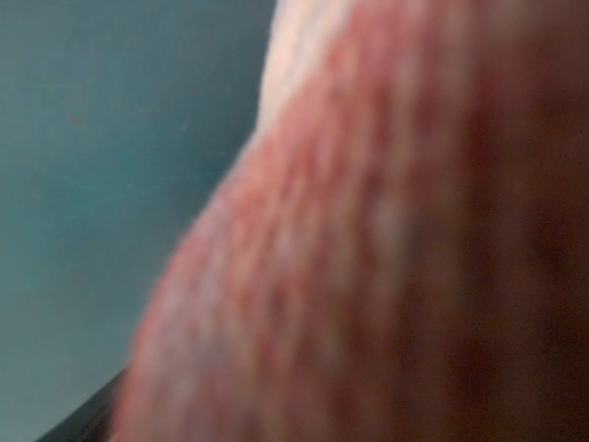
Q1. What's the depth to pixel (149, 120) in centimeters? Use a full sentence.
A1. The distance from the camera to pixel (149, 120) is 11.5 cm.

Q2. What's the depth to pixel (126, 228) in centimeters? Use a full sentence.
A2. The distance from the camera to pixel (126, 228) is 13.4 cm.

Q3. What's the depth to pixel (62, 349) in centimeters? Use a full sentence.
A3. The distance from the camera to pixel (62, 349) is 17.6 cm.

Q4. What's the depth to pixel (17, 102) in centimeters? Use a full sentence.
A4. The distance from the camera to pixel (17, 102) is 13.4 cm.

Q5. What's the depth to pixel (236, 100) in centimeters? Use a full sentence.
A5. The distance from the camera to pixel (236, 100) is 10.3 cm.

